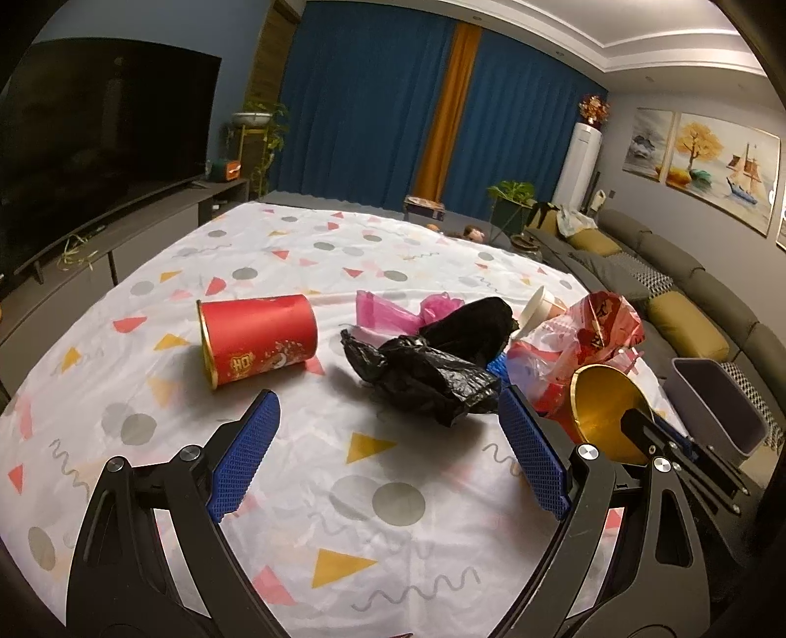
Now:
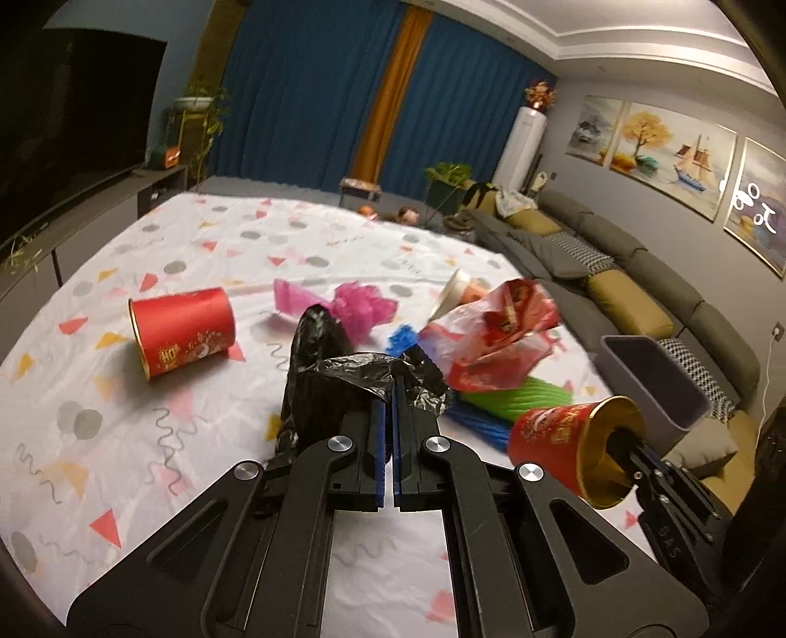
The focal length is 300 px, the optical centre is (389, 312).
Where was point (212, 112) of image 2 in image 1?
[272, 128]
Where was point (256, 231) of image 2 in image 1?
[330, 242]
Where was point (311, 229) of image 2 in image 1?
[385, 243]
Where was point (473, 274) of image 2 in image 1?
[550, 292]
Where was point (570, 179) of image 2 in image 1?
[627, 197]
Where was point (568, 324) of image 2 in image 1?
hidden
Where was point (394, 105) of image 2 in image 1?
[452, 123]
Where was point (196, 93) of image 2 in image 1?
[254, 108]
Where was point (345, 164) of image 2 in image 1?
[407, 181]
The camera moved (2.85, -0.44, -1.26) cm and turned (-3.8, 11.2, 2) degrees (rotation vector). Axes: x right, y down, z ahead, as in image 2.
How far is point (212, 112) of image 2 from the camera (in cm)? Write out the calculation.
Match in image 1: (272, 128)
Lens distortion: too large to triangulate
Estimated depth ~ 153.0 cm
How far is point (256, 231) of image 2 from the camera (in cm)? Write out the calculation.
Match in image 1: (330, 242)
Lens distortion: too large to triangulate
Estimated depth ~ 42.8 cm
